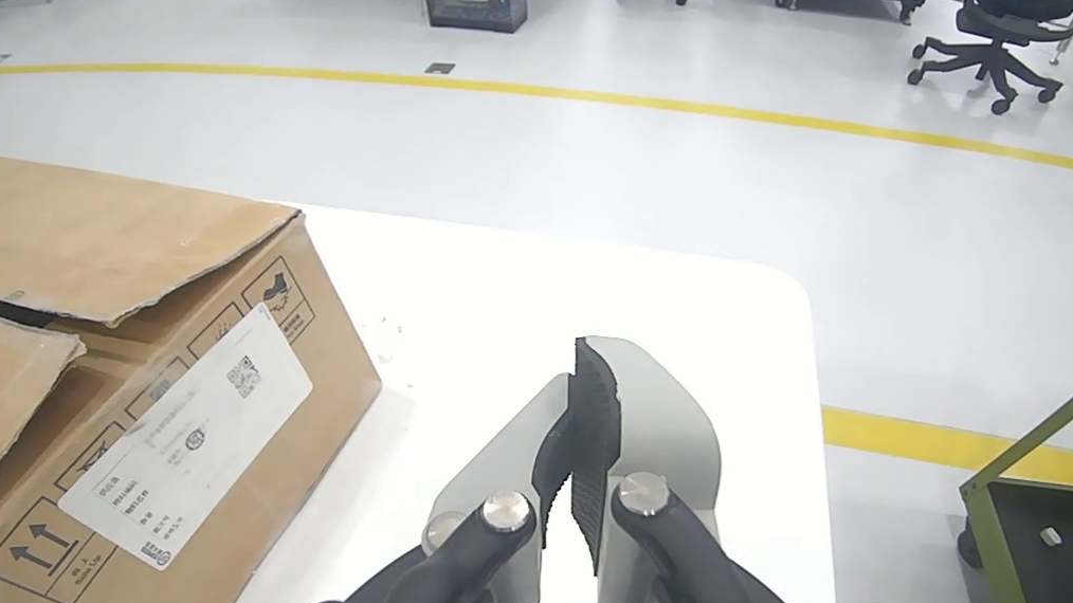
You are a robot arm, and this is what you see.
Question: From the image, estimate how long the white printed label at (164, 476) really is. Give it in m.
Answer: 0.126 m

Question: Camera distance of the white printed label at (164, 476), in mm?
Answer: 240 mm

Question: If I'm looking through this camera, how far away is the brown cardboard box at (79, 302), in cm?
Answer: 21.1 cm

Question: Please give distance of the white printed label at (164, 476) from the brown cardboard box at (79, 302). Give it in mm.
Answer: 89 mm

